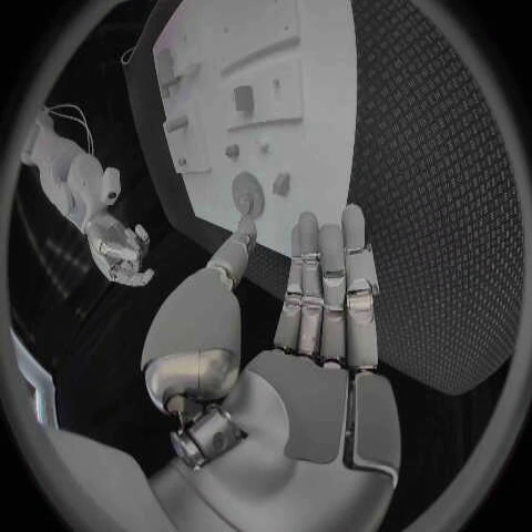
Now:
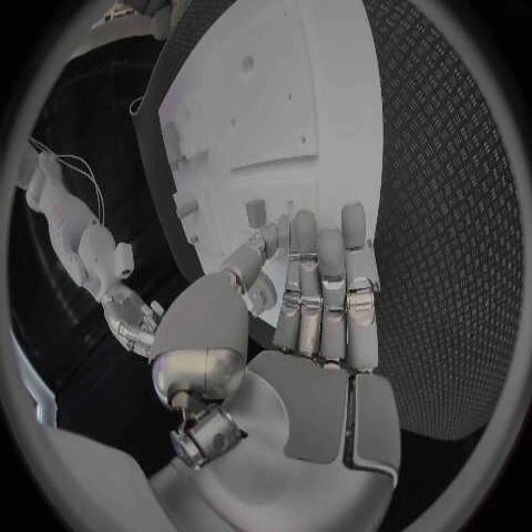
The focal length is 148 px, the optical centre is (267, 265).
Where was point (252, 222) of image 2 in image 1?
[238, 105]
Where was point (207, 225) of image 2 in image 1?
[196, 139]
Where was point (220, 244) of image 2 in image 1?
[207, 157]
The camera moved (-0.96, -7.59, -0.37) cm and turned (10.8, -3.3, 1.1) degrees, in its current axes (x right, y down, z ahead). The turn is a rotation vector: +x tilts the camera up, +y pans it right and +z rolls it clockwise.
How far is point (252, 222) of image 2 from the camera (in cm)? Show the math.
In image 1: (238, 105)
Lens distortion: too large to triangulate
Depth by eye: about 15.1 cm
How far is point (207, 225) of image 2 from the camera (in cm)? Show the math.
In image 1: (196, 139)
Lens distortion: too large to triangulate
Depth by eye: about 24.8 cm
